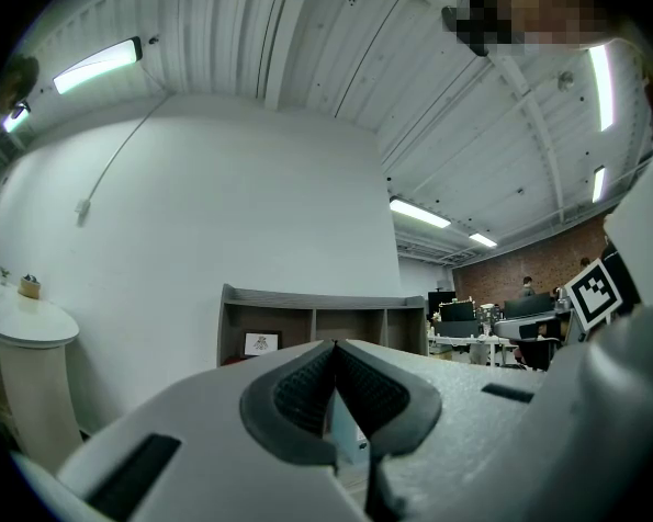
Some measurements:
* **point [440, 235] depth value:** 131.8 in
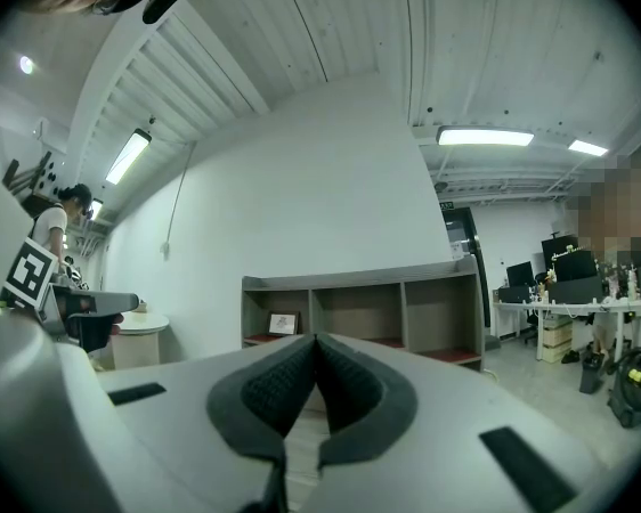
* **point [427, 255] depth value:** 24.6 in
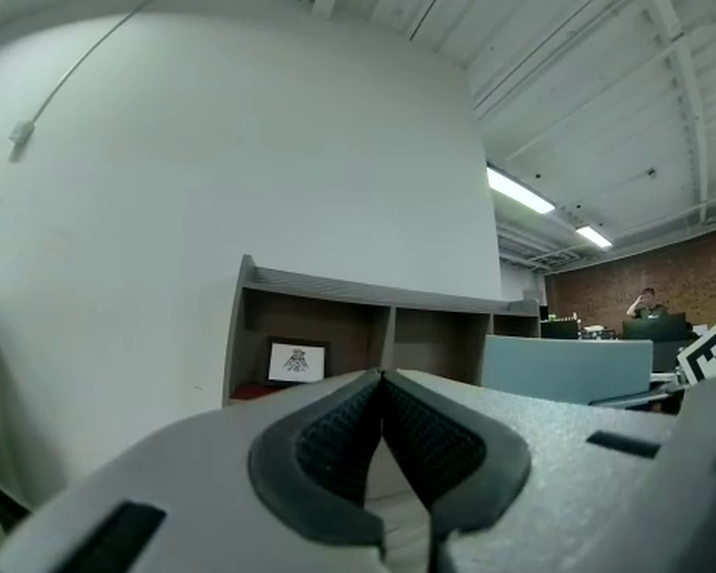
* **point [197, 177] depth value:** 20.0 in
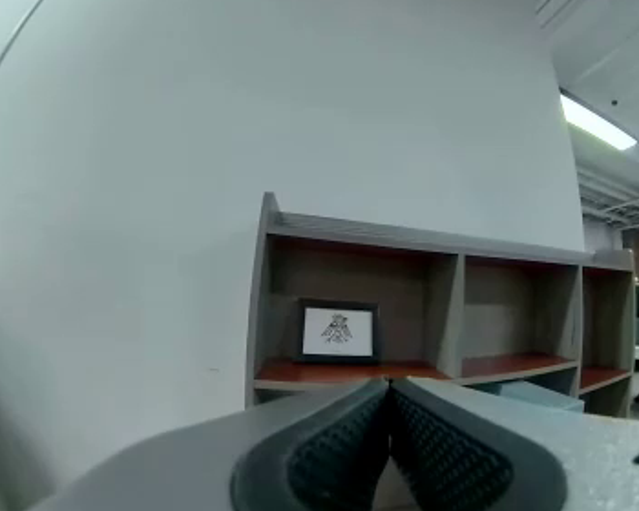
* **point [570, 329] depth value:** 16.3 in
